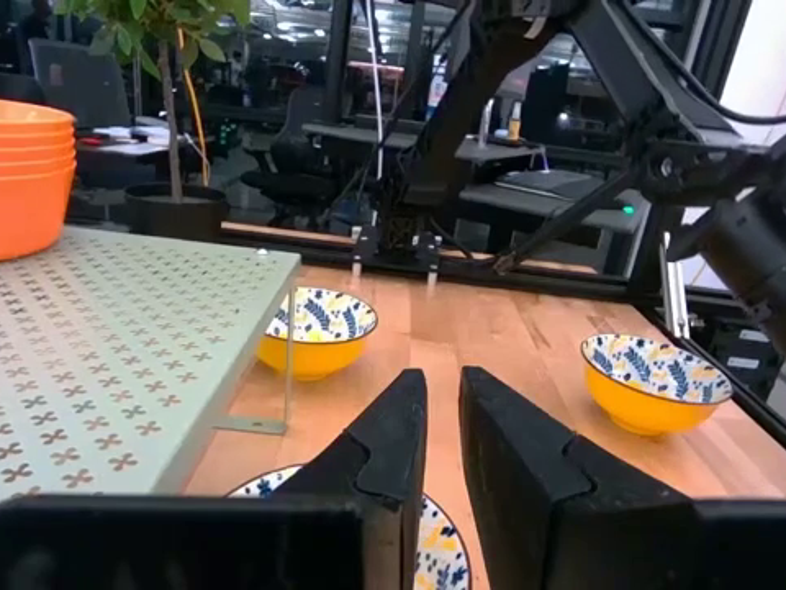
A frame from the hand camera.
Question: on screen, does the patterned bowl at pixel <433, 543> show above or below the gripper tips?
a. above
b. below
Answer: b

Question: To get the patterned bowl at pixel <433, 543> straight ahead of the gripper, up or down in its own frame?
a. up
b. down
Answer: b

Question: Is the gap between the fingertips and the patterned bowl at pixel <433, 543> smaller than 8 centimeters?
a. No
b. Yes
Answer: a

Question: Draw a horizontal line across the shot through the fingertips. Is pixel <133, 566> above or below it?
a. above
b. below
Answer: b

